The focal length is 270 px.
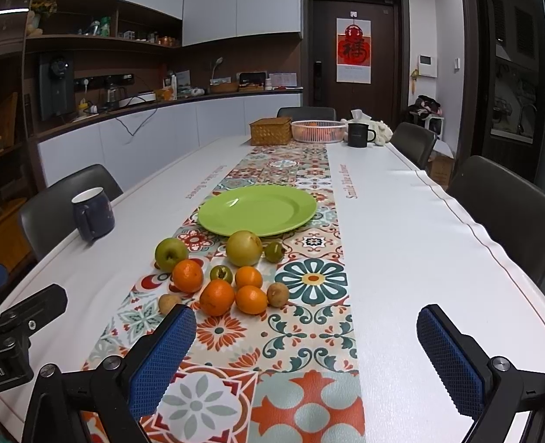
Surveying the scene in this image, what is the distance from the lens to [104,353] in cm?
23.1

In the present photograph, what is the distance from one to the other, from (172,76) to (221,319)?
203.1cm

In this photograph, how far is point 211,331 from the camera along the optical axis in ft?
0.871

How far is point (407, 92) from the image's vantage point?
201.2 cm

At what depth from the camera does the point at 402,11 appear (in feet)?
5.449

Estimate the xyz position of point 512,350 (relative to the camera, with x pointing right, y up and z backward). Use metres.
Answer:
(0.253, -0.142, -0.176)

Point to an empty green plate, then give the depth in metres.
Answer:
(258, 207), 0.525 metres

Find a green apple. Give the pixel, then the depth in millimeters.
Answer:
(171, 254), 342 millimeters

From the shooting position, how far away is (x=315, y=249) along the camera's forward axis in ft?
1.281

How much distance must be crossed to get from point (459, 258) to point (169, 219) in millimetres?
529

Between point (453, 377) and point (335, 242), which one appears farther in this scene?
point (335, 242)

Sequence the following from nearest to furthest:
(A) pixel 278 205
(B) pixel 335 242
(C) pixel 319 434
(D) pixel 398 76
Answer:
(C) pixel 319 434, (B) pixel 335 242, (A) pixel 278 205, (D) pixel 398 76

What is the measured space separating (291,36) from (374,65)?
85.0cm

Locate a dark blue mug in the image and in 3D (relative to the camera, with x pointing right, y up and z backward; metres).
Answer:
[93, 213], at (-0.356, 0.017, -0.444)

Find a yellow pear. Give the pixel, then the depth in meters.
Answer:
[244, 247], 0.342 meters

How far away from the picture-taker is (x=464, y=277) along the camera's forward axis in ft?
0.979

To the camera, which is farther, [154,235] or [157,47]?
[157,47]

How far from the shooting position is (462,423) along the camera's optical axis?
13.2 cm

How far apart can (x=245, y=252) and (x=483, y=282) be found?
1.096 feet

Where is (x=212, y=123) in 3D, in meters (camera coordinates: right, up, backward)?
(-0.523, 0.828, -2.149)

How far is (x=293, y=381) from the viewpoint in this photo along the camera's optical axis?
0.206 m
